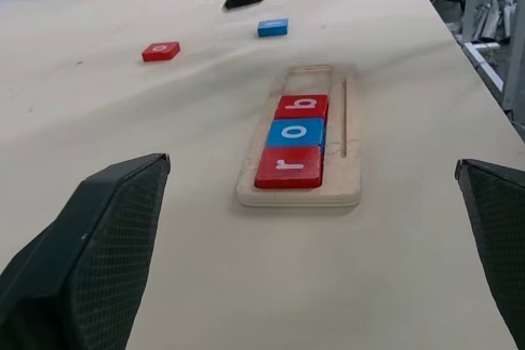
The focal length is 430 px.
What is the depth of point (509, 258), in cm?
7.9
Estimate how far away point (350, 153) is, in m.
0.211
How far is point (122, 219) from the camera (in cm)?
7.2
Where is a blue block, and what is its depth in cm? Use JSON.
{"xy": [272, 27], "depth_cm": 40.5}
